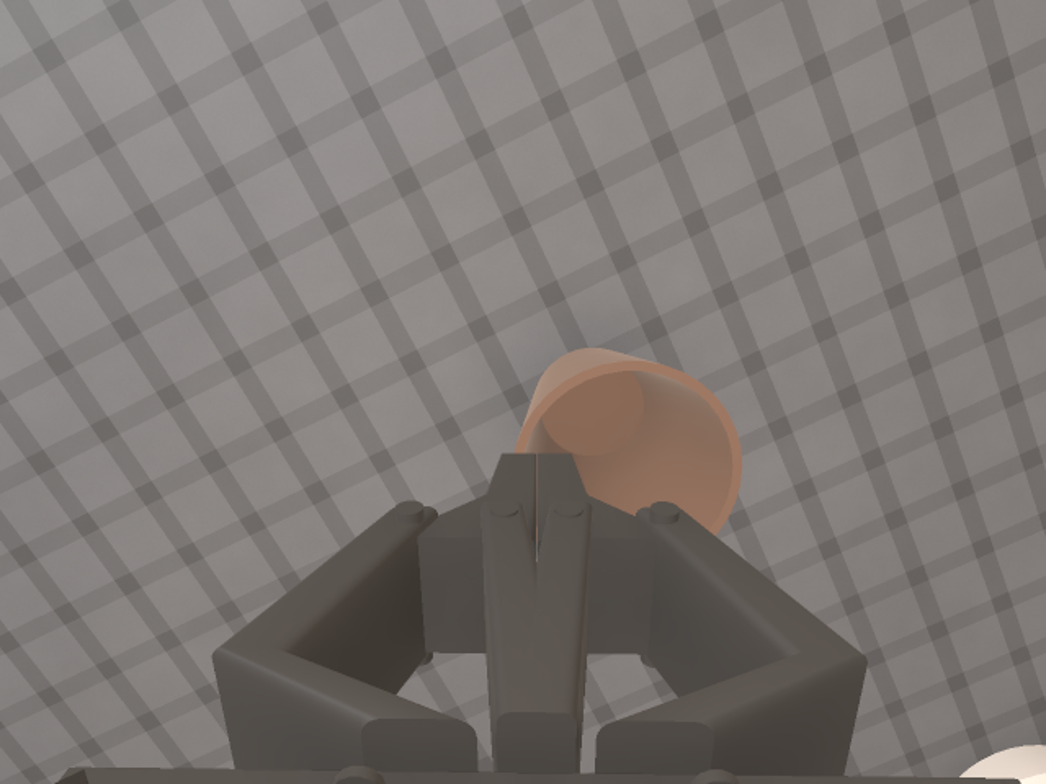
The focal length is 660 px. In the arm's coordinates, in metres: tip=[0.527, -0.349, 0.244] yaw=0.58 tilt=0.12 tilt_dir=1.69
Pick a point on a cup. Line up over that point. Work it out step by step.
Cup: at (636, 433)
Spot straight below the gripper: (517, 360)
Offset right in the image ≈ 0.051 m
Offset up in the image ≈ -0.031 m
Image right, in the arm's axes = (cos(yaw), sin(yaw)) = (cos(0.58), sin(0.58)) = (0.836, 0.548)
Image up, in the arm's axes = (-sin(yaw), cos(yaw)) = (-0.548, 0.836)
Move = offset right × image right + offset up × image up = 0.051 × (0.836, 0.548) + (-0.031) × (-0.548, 0.836) = (0.060, 0.002) m
New position = tip + move = (0.527, -0.349) + (0.060, 0.002) = (0.587, -0.347) m
Distance to move = √(0.060² + 0.002²) = 0.060 m
Lined up before the move (within 0.02 m)? 0.060 ≥ 0.02, so no
